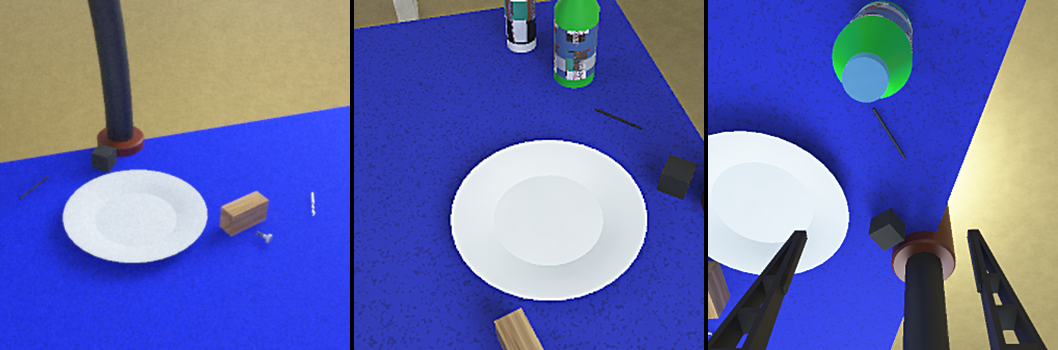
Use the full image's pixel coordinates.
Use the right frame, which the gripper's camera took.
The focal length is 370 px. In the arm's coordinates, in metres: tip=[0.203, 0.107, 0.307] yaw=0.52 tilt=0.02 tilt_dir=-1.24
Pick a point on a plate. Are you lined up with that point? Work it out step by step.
Plate: pixel (755, 201)
Where the gripper would land: (904, 56)
Gap right in the image ≈ -0.193 m
Gap up in the image ≈ -0.184 m
Image right, in the arm's axes = (cos(yaw), sin(yaw)) = (cos(0.52), sin(0.52)) = (0.868, 0.497)
Image up, in the arm's axes = (-sin(yaw), cos(yaw)) = (-0.497, 0.868)
Move = gap right · image right + gap up · image up = -0.193 · (0.868, 0.497) + (-0.184) · (-0.497, 0.868) = (-0.076, -0.256) m
New position = tip + move = (0.203, 0.107) + (-0.076, -0.256) = (0.127, -0.149) m
Length of the move = √((-0.076)² + (-0.256)²) = 0.267 m
Lined up (within 0.02 m)? 0.267 ≥ 0.02, so no
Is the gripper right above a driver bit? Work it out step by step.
Driver bit: pixel (889, 132)
Where the gripper would land: (904, 56)
Gap right in the image ≈ -0.018 m
Gap up in the image ≈ -0.088 m
Image right, in the arm's axes = (cos(yaw), sin(yaw)) = (cos(0.52), sin(0.52)) = (0.868, 0.497)
Image up, in the arm's axes = (-sin(yaw), cos(yaw)) = (-0.497, 0.868)
Move = gap right · image right + gap up · image up = -0.018 · (0.868, 0.497) + (-0.088) · (-0.497, 0.868) = (0.028, -0.085) m
New position = tip + move = (0.203, 0.107) + (0.028, -0.085) = (0.231, 0.022) m
Length of the move = √(0.028² + (-0.085)²) = 0.089 m
Lined up (within 0.02 m)? 0.089 ≥ 0.02, so no
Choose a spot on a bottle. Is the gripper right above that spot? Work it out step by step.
Bottle: pixel (872, 48)
Where the gripper would land: (904, 56)
Gap right in the image ≈ -0.017 m
Gap up in the image ≈ 0.040 m
Image right, in the arm's axes = (cos(yaw), sin(yaw)) = (cos(0.52), sin(0.52)) = (0.868, 0.497)
Image up, in the arm's axes = (-sin(yaw), cos(yaw)) = (-0.497, 0.868)
Move = gap right · image right + gap up · image up = -0.017 · (0.868, 0.497) + 0.040 · (-0.497, 0.868) = (-0.035, 0.026) m
New position = tip + move = (0.203, 0.107) + (-0.035, 0.026) = (0.168, 0.133) m
Length of the move = √((-0.035)² + 0.026²) = 0.044 m
Lined up (within 0.02 m)? 0.044 ≥ 0.02, so no
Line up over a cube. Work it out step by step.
Cube: pixel (887, 229)
Where the gripper would land: (904, 56)
Gap right in the image ≈ -0.023 m
Gap up in the image ≈ -0.208 m
Image right, in the arm's axes = (cos(yaw), sin(yaw)) = (cos(0.52), sin(0.52)) = (0.868, 0.497)
Image up, in the arm's axes = (-sin(yaw), cos(yaw)) = (-0.497, 0.868)
Move = gap right · image right + gap up · image up = -0.023 · (0.868, 0.497) + (-0.208) · (-0.497, 0.868) = (0.083, -0.192) m
New position = tip + move = (0.203, 0.107) + (0.083, -0.192) = (0.286, -0.085) m
Length of the move = √(0.083² + (-0.192)²) = 0.209 m
Lined up before the move (within 0.02 m)? 0.209 ≥ 0.02, so no
